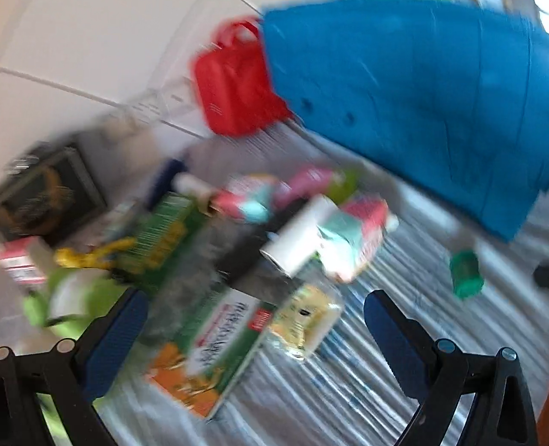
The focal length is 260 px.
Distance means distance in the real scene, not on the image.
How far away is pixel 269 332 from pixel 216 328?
56 millimetres

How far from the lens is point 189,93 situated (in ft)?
1.912

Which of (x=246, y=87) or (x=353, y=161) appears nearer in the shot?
(x=353, y=161)

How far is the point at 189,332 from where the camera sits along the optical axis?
254mm

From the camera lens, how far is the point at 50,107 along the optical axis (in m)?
0.371

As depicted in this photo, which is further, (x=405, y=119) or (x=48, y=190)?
(x=48, y=190)

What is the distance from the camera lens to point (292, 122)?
651 mm

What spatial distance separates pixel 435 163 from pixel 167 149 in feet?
1.958

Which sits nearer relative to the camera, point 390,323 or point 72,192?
point 390,323

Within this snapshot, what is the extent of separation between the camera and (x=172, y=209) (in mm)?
362

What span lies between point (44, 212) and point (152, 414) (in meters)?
0.429

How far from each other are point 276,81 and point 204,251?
38.2 cm

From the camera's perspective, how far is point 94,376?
5.8 centimetres

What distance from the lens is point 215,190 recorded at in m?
0.409

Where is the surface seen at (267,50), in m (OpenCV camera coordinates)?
(-0.008, -0.353, 0.459)

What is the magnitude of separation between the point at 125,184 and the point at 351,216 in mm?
529

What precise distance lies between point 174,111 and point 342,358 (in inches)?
24.64

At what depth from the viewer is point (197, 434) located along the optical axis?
186 millimetres

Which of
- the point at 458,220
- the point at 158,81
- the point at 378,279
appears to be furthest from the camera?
the point at 158,81

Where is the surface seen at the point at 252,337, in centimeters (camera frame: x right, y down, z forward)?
(-2.1, 11.6, 25.0)

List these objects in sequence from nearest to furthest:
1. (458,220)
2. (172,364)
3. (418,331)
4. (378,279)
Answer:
(418,331) → (172,364) → (378,279) → (458,220)

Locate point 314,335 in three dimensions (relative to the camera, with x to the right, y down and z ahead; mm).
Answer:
(42, 115, 249)

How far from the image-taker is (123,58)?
0.435m
